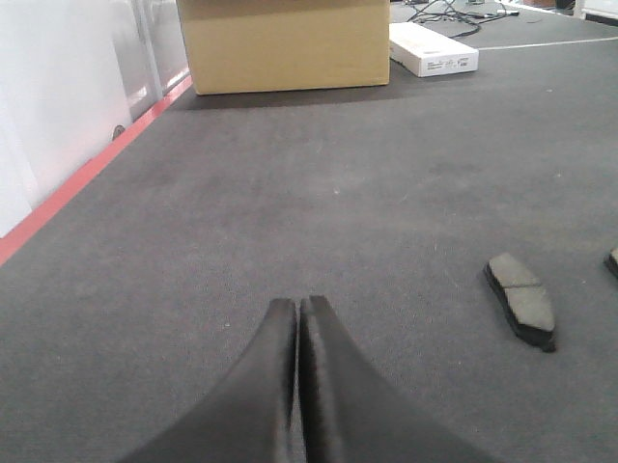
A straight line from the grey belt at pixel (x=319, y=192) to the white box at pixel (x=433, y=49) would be 73 cm long.
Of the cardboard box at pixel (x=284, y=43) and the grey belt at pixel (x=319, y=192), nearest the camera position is the grey belt.
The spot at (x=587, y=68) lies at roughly 108 cm from the camera.
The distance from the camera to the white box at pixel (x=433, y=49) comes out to 117 cm.
